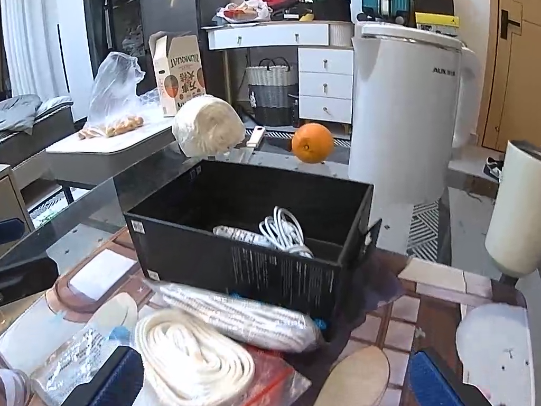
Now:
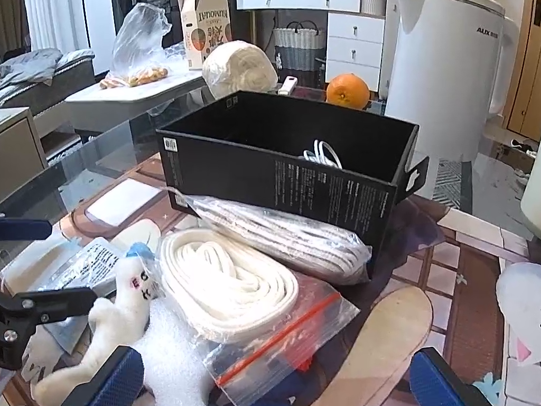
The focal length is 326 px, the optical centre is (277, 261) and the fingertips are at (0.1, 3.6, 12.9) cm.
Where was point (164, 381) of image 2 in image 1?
out of view
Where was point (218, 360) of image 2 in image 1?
out of view
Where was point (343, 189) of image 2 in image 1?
[293, 270]
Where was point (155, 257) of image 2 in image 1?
[131, 338]
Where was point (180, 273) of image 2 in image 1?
[152, 356]
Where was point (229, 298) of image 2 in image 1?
[194, 381]
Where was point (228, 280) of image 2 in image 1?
[193, 363]
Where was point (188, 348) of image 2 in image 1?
out of view
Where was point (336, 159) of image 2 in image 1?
[296, 224]
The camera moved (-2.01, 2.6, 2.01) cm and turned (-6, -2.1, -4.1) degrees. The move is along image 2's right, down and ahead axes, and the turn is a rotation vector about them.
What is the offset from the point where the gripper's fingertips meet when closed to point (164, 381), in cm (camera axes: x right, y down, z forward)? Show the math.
In image 1: out of view, so can't triangulate
Estimated depth ≈ 13.8 cm
Right of the camera ≈ -5.3 cm
Down from the camera ≈ 5.6 cm
Offset = (right, down, depth) - fingertips = (-5.3, 5.6, 13.8) - (0.1, 3.6, 12.9) = (-5.4, 2.0, 0.9) cm
Would the fingertips close on that exact spot? no
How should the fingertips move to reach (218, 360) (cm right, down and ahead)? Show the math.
In image 1: out of view, so can't triangulate
Estimated depth ≈ 12.5 cm
Right of the camera ≈ -2.4 cm
Down from the camera ≈ 4.0 cm
Offset = (right, down, depth) - fingertips = (-2.4, 4.0, 12.5) - (0.1, 3.6, 12.9) = (-2.5, 0.4, -0.4) cm
Would the fingertips close on that exact spot? maybe
